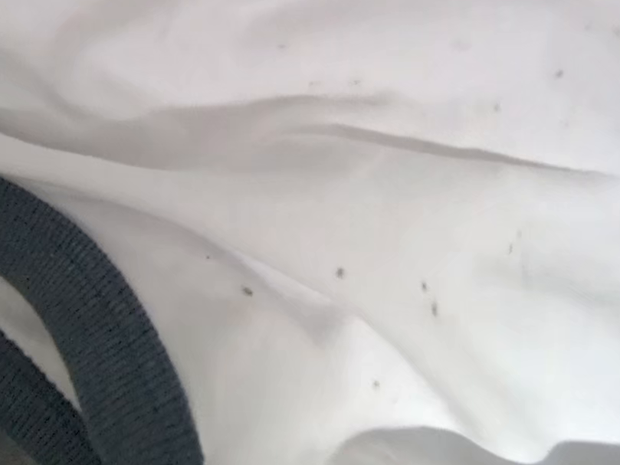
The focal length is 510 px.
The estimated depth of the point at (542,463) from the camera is 0.139 m.
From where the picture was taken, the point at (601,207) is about 0.143 m away.
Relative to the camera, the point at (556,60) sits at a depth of 0.138 m.
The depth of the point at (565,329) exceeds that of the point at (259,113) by 0.026 m.
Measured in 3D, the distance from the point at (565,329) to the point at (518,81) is 0.055 m.
